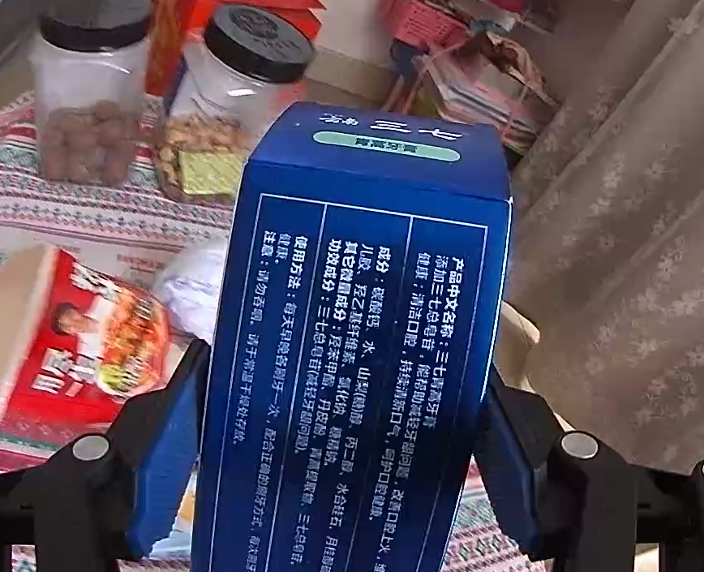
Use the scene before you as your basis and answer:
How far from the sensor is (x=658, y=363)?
0.697 metres

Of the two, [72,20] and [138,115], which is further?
[138,115]

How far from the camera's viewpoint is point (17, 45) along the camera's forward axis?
2.503 feet

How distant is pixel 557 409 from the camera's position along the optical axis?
2.719ft

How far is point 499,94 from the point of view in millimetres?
972

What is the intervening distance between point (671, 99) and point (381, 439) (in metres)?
0.844

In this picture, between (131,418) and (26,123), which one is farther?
(26,123)

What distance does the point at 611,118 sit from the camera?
761mm

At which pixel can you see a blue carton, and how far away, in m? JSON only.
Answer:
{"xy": [354, 363], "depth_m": 0.102}

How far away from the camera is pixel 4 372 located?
0.201 m

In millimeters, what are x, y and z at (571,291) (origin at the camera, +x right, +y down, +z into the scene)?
(427, 19, 911)

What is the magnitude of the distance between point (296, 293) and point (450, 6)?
1243 millimetres

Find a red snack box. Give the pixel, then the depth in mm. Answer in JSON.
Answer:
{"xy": [79, 339], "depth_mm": 215}

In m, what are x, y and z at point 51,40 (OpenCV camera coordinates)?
(-0.216, -0.170, 0.278)

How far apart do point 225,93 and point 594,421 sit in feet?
2.633

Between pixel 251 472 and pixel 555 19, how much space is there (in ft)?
4.270

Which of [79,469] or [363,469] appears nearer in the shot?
[79,469]

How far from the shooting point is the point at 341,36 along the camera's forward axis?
47.76 inches

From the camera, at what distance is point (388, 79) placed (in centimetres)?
131.6
